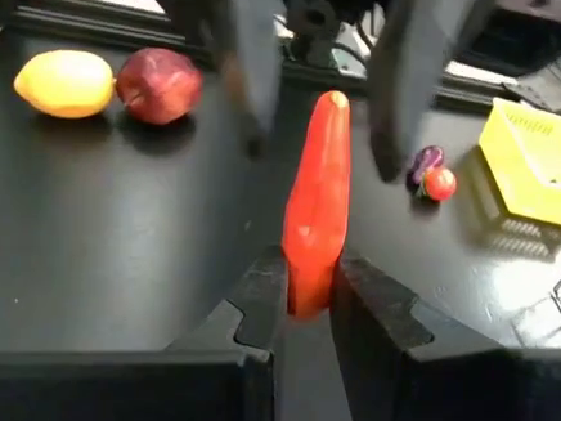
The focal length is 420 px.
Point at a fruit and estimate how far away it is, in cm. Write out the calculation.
Location: (62, 84)
Opposite edges: (13, 84), (112, 84)
Apparent size = 112 − 13 = 99 px
Real size ≈ 7.8 cm
Depth = focal length × real size / apparent size = 420 × 7.8 / 99 = 33.1 cm
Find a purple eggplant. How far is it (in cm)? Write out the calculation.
Location: (427, 160)
Opposite edges: (408, 177), (441, 149)
Apparent size = √((441 − 408)² + (177 − 149)²) = 43 px
Real size ≈ 4.6 cm
Depth = focal length × real size / apparent size = 420 × 4.6 / 43 = 44.9 cm
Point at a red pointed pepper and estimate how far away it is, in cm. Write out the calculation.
Location: (317, 218)
Opposite edges: (305, 316), (330, 91)
Apparent size = √((330 − 305)² + (316 − 91)²) = 226 px
Real size ≈ 4.9 cm
Depth = focal length × real size / apparent size = 420 × 4.9 / 226 = 9.1 cm
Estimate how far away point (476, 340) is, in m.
0.061
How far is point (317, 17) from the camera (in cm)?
48.8
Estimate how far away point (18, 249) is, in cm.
27.6
